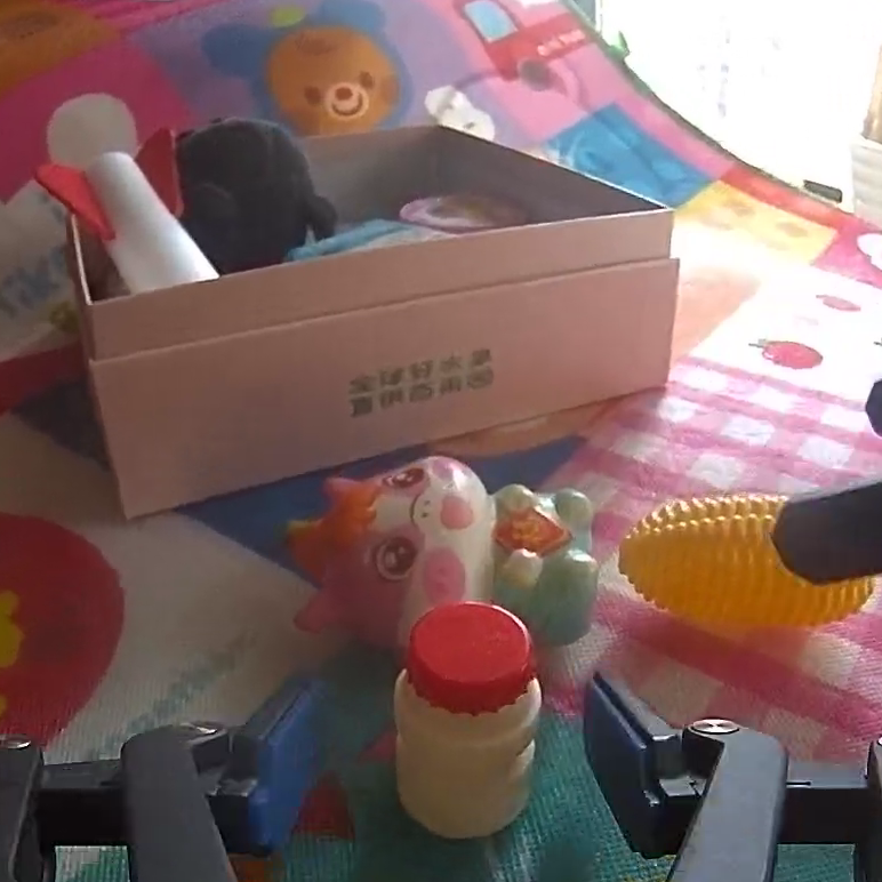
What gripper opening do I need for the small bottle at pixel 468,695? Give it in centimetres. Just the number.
2.4

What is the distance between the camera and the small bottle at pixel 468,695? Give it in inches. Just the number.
5.2

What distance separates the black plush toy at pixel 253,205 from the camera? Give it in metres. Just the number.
0.324

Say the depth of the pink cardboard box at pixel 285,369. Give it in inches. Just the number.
9.5

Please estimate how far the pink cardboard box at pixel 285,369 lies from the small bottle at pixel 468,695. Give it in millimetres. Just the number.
137

